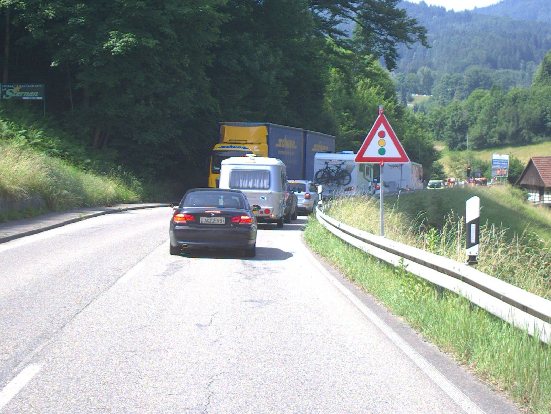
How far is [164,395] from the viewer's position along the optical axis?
27.6 feet

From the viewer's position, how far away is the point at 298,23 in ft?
221

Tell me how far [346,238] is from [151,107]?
30.8 metres

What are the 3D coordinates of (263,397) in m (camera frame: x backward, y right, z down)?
(-8.51, -0.08, 1.36)

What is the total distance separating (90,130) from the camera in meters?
56.0

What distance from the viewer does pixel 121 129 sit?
56.8m

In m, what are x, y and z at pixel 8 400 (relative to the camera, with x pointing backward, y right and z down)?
(-8.13, -1.85, 1.33)

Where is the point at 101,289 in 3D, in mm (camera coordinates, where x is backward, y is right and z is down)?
(-16314, -2418, 1131)

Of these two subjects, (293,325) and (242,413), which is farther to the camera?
(293,325)

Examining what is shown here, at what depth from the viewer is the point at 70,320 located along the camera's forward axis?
12.8 metres

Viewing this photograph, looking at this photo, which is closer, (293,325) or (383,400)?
(383,400)

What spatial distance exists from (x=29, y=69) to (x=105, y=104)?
10238 millimetres

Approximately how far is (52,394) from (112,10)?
46429 mm

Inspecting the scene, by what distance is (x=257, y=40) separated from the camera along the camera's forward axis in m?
62.6

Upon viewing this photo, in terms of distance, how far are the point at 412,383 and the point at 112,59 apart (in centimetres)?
4541

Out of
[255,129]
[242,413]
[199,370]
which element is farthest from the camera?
[255,129]

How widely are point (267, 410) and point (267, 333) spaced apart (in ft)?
13.2

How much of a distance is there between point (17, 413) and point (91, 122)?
163 feet

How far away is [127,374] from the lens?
30.4 ft

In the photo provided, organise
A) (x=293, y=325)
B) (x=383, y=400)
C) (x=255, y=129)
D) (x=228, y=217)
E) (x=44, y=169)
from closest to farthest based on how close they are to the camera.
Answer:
1. (x=383, y=400)
2. (x=293, y=325)
3. (x=228, y=217)
4. (x=44, y=169)
5. (x=255, y=129)

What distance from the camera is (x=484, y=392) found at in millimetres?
8743

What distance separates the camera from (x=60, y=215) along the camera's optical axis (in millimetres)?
38630

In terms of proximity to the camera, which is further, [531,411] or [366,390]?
[366,390]
